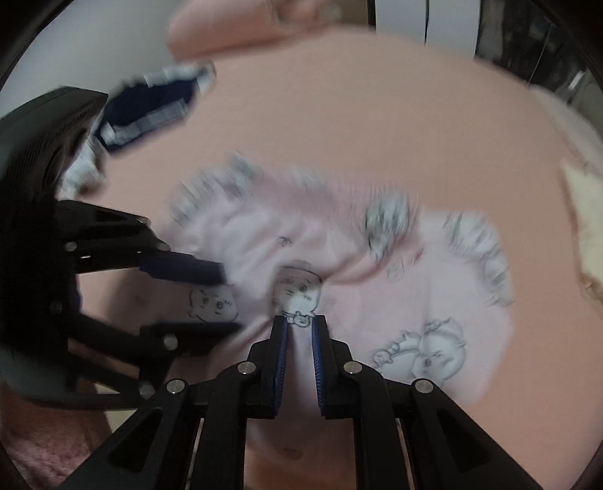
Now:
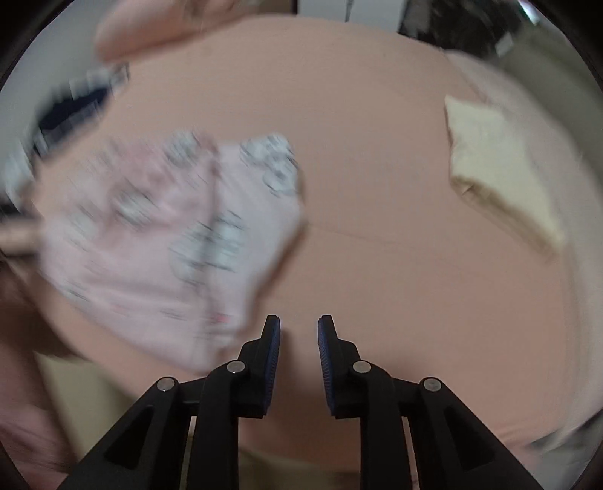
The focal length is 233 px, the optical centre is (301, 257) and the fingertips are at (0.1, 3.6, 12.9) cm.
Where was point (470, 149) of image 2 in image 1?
[597, 239]
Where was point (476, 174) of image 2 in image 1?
[598, 270]
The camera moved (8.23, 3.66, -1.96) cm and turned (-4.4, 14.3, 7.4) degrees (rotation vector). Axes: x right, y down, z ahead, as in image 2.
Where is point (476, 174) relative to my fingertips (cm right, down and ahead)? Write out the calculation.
Same point in image 1: (598, 270)
Lens distortion: too large to triangulate
Depth by eye ≈ 18.5 cm
Right of the camera ≈ 18.8 cm
Down from the camera ≈ -8.9 cm
Offset = (right, down, depth) - fingertips = (18.8, -8.9, 18.5) - (0.1, 3.6, 12.9) = (18.7, -12.5, 5.6) cm
Is that point where the fingertips would close? no
